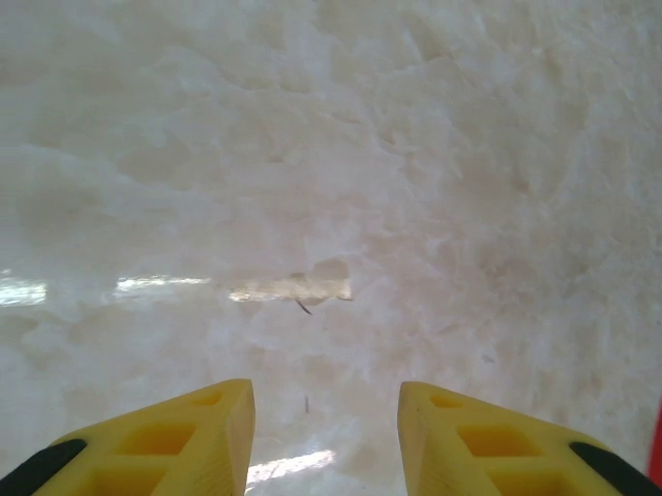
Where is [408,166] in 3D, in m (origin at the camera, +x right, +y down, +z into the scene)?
(0.058, -0.059, 0.283)

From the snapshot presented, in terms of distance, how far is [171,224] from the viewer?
7.96 inches

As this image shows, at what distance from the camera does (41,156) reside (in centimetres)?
17.6

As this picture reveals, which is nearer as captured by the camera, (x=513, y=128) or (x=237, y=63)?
(x=237, y=63)

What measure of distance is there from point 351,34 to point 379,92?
40mm

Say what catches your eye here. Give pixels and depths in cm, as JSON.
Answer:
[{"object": "desk", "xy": [341, 146], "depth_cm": 25.5}]

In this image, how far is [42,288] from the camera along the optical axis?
0.17 m

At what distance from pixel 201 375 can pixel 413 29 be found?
0.885 feet

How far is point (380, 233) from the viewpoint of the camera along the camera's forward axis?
0.879ft

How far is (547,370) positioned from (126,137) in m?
0.37

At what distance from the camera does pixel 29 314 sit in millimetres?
172

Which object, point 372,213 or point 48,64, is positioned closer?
point 48,64

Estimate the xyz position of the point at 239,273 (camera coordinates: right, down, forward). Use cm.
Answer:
(-4.6, 1.2, 21.9)

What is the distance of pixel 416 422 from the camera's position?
7.9 centimetres

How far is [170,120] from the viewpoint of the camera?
8.00 inches

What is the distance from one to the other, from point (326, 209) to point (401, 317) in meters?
0.09

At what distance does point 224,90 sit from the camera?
218mm

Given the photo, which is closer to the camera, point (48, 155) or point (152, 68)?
point (48, 155)
